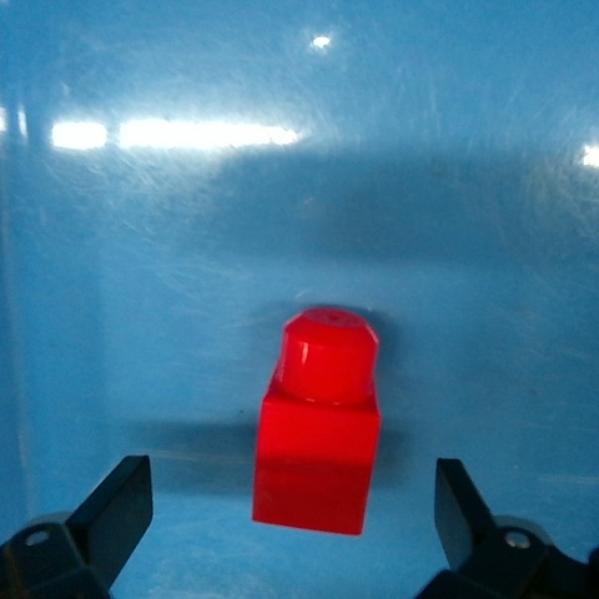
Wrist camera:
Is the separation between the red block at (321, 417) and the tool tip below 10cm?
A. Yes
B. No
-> A
